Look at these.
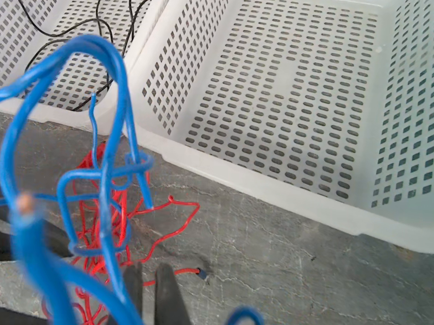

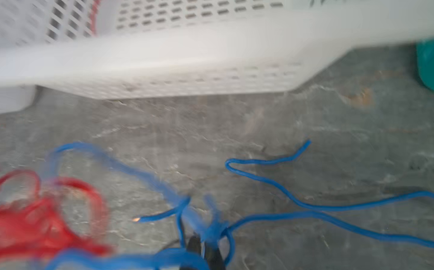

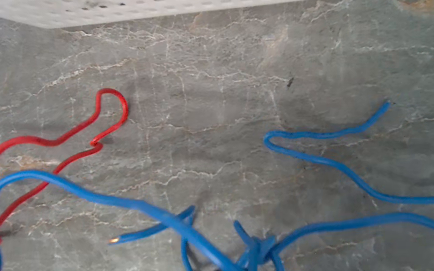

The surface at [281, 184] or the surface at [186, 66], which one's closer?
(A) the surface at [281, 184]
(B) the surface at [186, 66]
(A)
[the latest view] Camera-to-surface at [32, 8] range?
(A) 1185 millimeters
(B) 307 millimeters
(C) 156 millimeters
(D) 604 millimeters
(C)
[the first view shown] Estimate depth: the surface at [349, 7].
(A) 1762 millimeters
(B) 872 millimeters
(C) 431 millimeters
(C)
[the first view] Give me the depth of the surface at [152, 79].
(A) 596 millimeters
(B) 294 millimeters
(B)
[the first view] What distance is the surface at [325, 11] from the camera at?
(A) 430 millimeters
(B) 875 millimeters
(A)
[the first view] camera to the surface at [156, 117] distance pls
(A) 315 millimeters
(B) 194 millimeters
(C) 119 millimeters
(A)
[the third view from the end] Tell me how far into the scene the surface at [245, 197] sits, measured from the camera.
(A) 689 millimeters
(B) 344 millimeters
(B)
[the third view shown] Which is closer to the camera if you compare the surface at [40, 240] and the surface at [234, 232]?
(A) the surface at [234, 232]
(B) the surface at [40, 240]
(A)
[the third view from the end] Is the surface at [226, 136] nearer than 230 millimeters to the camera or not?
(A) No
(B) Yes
(A)
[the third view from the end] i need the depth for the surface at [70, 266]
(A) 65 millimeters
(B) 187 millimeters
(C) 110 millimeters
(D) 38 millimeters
(A)
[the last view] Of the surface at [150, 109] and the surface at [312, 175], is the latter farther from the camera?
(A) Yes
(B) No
(B)
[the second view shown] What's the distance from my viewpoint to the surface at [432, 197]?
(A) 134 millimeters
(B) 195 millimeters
(A)
